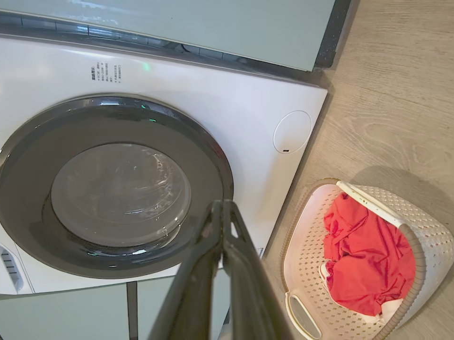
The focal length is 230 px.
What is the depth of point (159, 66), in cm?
42.2
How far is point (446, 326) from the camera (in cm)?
34.5
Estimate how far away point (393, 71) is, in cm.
44.6
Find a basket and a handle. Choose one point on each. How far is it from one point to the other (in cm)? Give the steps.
Basket: at (322, 319), depth ≈ 45.6 cm
Handle: at (369, 201), depth ≈ 33.9 cm
Gap across the image ≈ 25.3 cm
Depth gap = 45.6 − 33.9 = 11.7 cm
Straight-line distance = √(gap across the image² + depth gap²) = √(25.3² + 11.7²) = 27.9 cm
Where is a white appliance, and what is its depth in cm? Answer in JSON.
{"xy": [104, 137], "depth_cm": 42.2}
